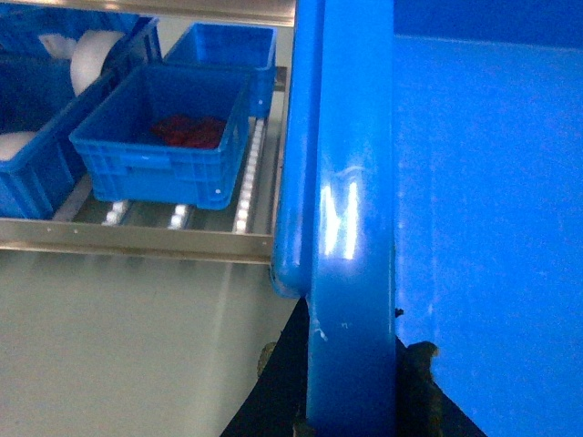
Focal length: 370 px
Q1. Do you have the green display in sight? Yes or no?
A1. no

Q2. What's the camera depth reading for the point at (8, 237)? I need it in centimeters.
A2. 80.0 centimeters

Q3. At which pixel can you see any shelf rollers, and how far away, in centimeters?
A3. (242, 195), 91.9 centimeters

